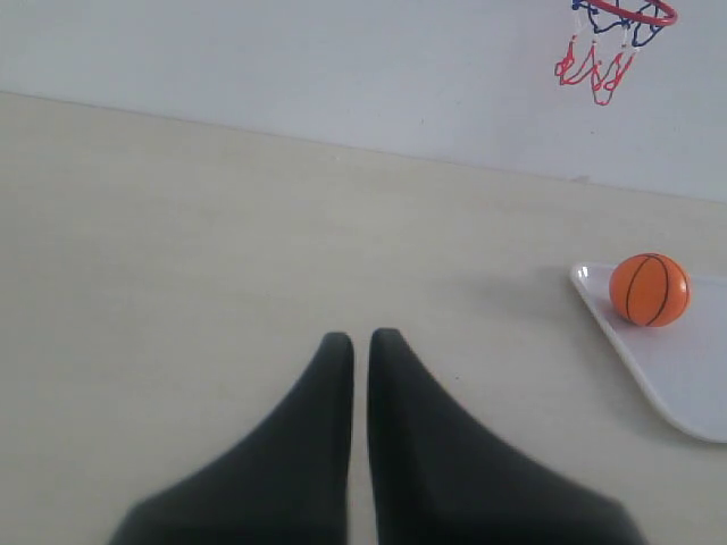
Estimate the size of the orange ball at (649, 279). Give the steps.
True size ≈ 6.0 cm
Opposite edges: (649, 253), (649, 326)
Size in pixels = 326 - 253 = 73 px
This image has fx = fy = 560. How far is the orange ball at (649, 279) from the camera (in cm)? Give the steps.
Distance = focal length · true size / size in pixels = 560 · 6.0 / 73 = 46.0 cm
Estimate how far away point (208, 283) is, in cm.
42.9
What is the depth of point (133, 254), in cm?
44.2
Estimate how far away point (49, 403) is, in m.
0.32
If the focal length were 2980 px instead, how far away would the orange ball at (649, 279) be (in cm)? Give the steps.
Distance = focal length · true size / size in pixels = 2980 · 6.0 / 73 = 244.9 cm
